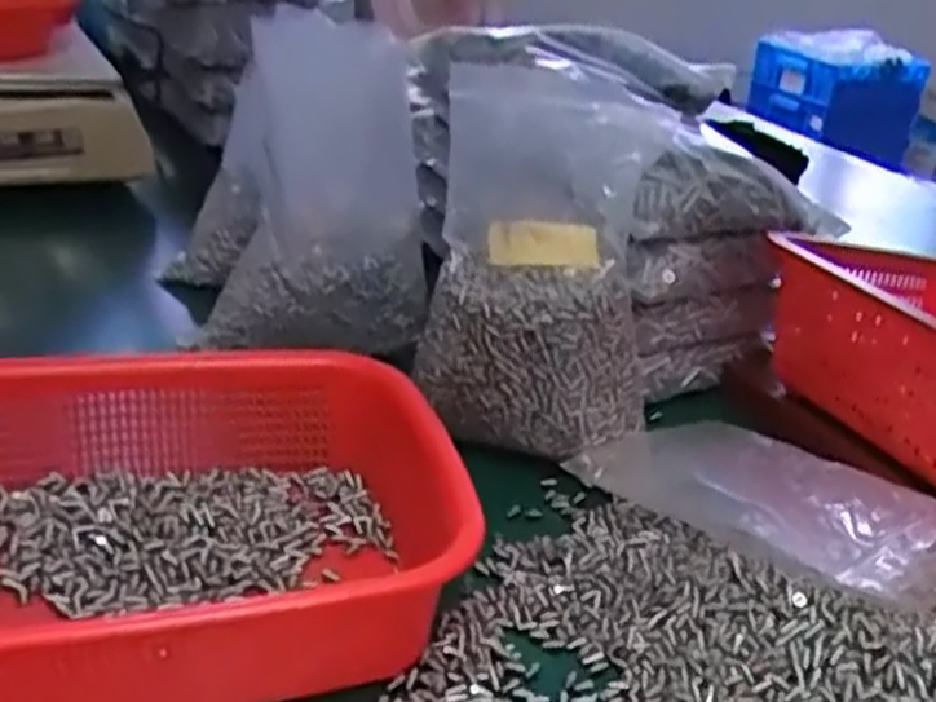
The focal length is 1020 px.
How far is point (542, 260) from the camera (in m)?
0.567
